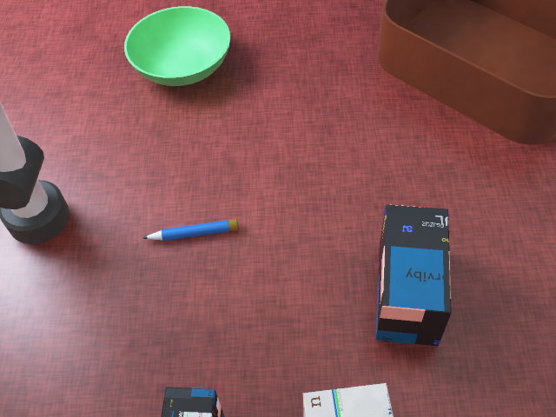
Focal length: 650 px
[INFO] farther of the box at (413, 275) and the marker at (195, 230): The marker
[INFO] distance from camera to point (111, 248): 736 mm
[INFO] the marker at (195, 230) → the box at (413, 275) length: 253 mm
[INFO] true distance point (111, 248) to the bowl at (177, 45): 336 mm
